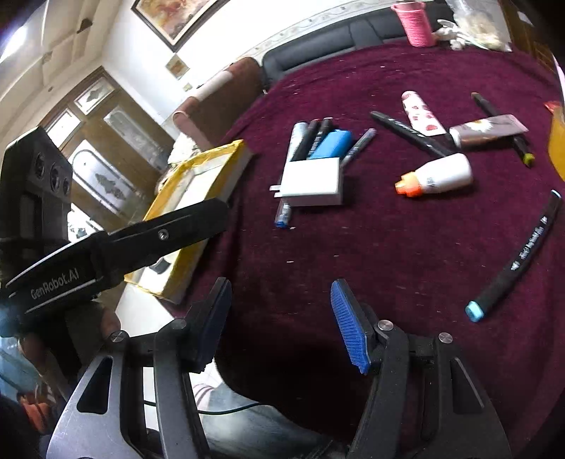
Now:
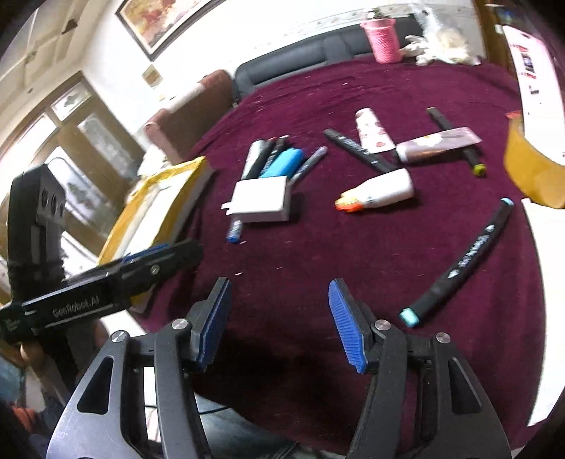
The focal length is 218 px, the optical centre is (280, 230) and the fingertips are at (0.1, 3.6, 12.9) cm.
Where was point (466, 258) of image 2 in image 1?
[525, 250]
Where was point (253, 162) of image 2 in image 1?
[297, 144]
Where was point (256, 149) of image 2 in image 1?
[299, 131]
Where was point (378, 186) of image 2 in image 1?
[437, 170]
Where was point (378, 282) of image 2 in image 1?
[441, 273]
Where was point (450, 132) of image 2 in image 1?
[497, 118]
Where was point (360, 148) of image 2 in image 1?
[412, 130]
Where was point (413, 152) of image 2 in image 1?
[466, 137]
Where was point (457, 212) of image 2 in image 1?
[511, 201]
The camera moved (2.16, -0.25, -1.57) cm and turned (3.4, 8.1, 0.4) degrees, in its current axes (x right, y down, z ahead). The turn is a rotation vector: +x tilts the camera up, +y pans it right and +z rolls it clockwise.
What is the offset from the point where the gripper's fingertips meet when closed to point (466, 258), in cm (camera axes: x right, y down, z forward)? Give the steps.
Match in image 1: (525, 250)
Lens distortion: too large to triangulate
Estimated depth ≈ 10.9 cm
Right of the camera ≈ 13.0 cm
Down from the camera ≈ 1.9 cm
Offset = (right, down, depth) - fingertips = (13.0, 1.9, 10.9) - (0.1, 3.6, 12.9) = (12.9, -1.7, -2.0) cm
Between the fingers? no
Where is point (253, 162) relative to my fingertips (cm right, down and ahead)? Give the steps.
Match in image 1: (297, 144)
Lens distortion: too large to triangulate
Estimated depth ≈ 31.3 cm
Right of the camera ≈ -4.0 cm
Down from the camera ≈ -10.2 cm
Offset = (right, down, depth) - fingertips = (-4.0, -10.2, 31.3) - (0.1, 3.6, 12.9) = (-4.1, -13.8, 18.4) cm
Between the fingers? no
